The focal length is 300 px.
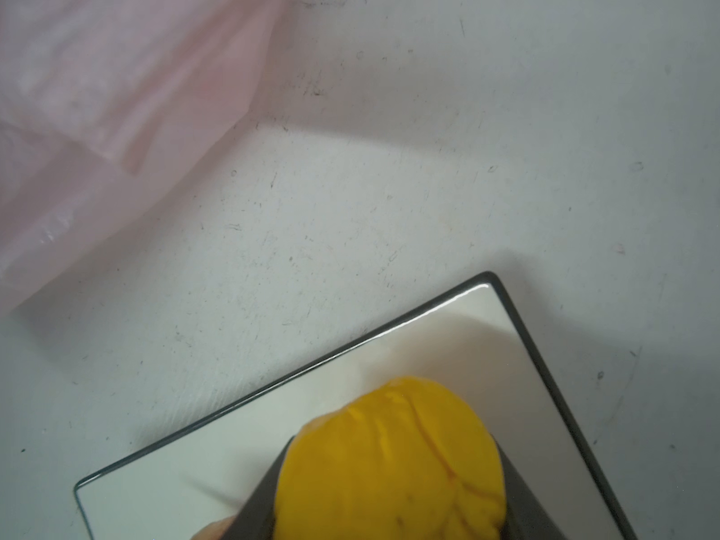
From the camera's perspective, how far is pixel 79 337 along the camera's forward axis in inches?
7.42

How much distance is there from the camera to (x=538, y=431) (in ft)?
0.352

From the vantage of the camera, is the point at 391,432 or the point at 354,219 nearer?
the point at 391,432

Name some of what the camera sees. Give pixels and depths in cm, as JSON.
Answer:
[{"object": "bumpy yellow-orange fruit", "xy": [391, 467], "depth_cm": 6.7}, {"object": "white plate", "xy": [209, 449], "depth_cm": 14.7}]

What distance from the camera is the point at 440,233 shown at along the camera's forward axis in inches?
5.18

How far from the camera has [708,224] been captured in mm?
106

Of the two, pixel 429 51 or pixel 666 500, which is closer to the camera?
pixel 666 500

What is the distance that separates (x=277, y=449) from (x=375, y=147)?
5.49 inches

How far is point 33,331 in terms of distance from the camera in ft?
0.658

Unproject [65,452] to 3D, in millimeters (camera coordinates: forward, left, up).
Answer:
(178, 170, -99)

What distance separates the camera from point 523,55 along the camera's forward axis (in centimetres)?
13.6

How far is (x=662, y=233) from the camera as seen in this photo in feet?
0.359

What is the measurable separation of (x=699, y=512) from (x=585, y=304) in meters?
0.069

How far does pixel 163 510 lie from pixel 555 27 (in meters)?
0.282

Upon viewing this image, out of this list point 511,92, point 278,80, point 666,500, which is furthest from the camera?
point 278,80

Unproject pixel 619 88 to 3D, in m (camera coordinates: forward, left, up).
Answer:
(0.122, -0.107, 0.070)

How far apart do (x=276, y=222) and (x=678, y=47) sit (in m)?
0.187

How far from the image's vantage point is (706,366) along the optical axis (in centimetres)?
9.9
